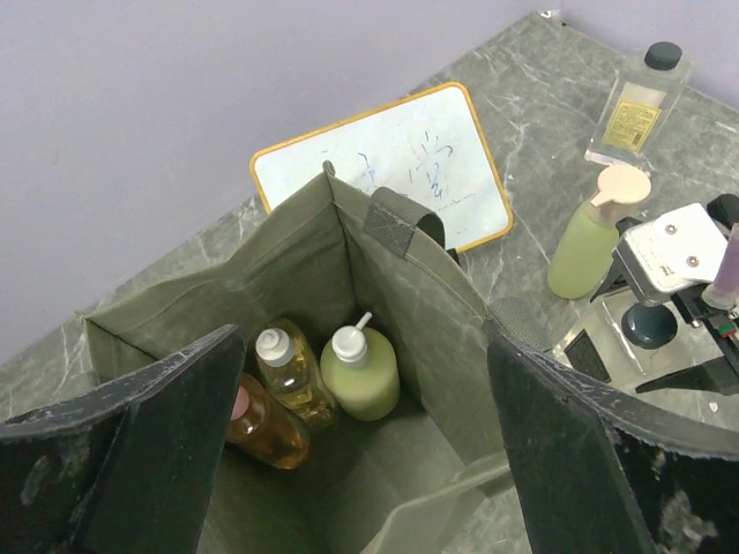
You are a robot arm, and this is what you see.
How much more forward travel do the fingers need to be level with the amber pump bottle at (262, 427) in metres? Looks like 0.072 m.
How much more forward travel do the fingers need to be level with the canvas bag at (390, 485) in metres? Looks like 0.065 m.
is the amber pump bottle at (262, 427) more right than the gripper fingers No
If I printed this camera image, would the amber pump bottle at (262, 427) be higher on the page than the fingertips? No.
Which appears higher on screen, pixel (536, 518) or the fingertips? In the 2D image, the fingertips appear higher than pixel (536, 518).
